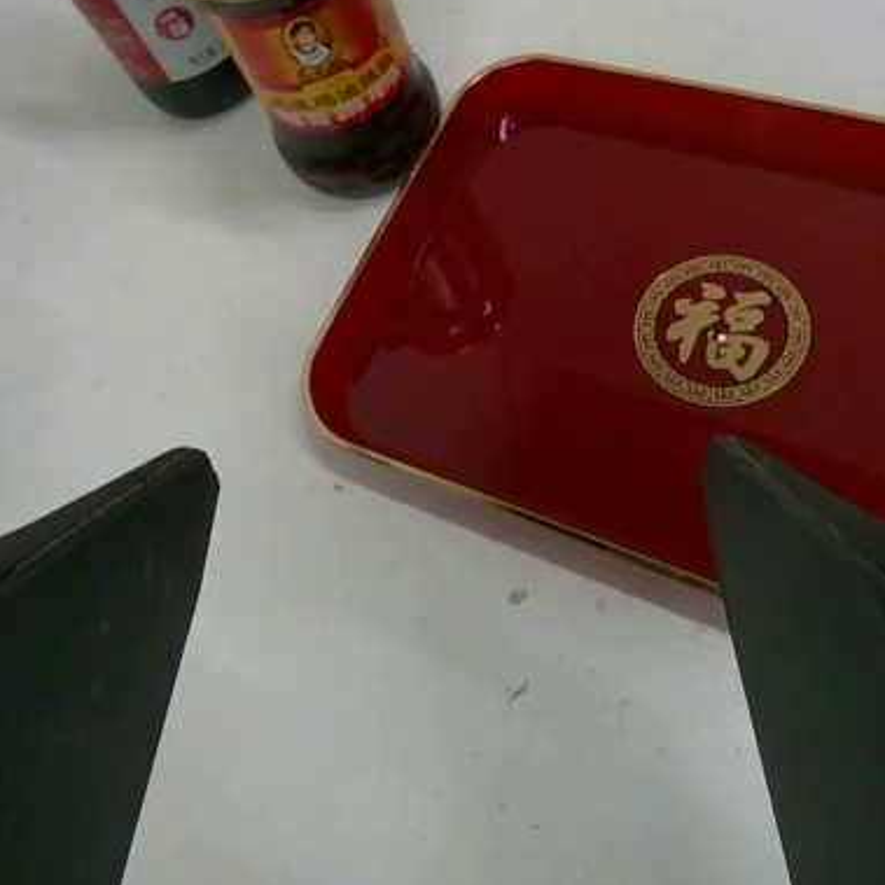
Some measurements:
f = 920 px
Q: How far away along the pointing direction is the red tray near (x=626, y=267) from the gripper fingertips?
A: 14.2 cm
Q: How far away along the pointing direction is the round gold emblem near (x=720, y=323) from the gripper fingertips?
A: 11.6 cm
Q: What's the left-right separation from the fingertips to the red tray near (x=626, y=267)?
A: right by 5.4 cm
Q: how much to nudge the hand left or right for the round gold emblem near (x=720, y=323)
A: right by 8.1 cm
